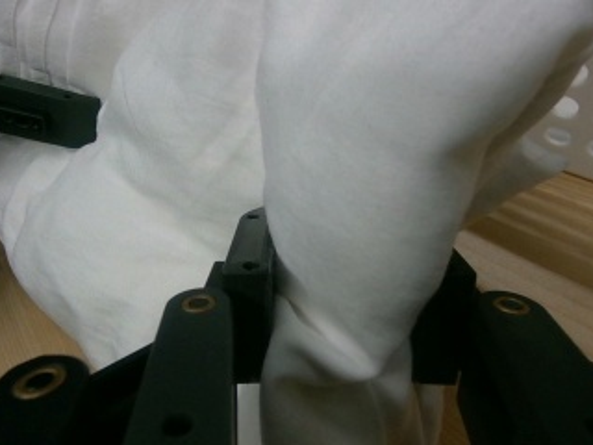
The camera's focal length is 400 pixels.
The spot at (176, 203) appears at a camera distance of 5.1 inches.
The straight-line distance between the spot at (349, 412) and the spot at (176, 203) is 3.3 inches.
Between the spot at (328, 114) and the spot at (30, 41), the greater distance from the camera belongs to the spot at (30, 41).
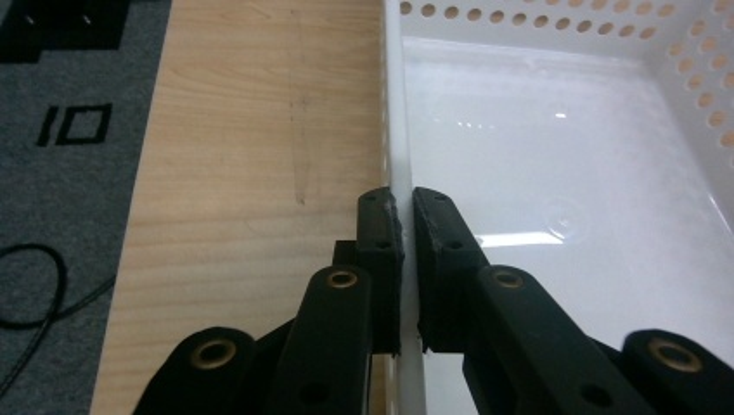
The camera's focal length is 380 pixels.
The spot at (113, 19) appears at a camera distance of 41.3 inches.
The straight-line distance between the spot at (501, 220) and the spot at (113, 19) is 50.4 inches.
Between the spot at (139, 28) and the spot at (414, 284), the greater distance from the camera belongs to the spot at (139, 28).
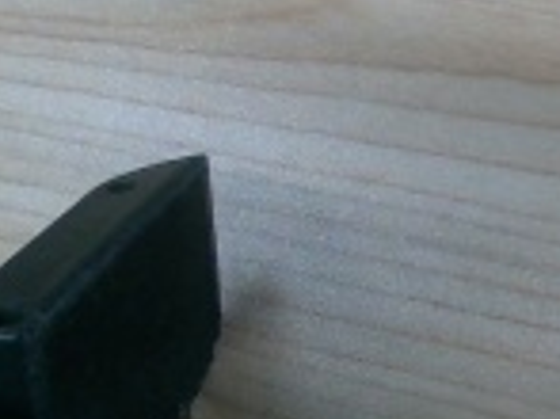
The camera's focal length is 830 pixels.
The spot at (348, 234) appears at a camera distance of 4.3 inches.
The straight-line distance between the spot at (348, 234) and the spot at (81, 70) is 1.9 inches.
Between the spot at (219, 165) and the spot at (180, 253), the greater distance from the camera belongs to the spot at (219, 165).
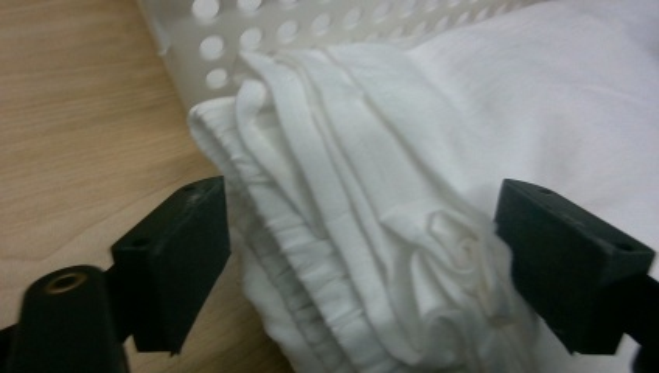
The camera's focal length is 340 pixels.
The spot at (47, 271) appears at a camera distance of 5.0 inches.
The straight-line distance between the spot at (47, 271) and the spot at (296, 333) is 4.2 inches.
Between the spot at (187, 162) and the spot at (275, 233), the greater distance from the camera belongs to the spot at (187, 162).
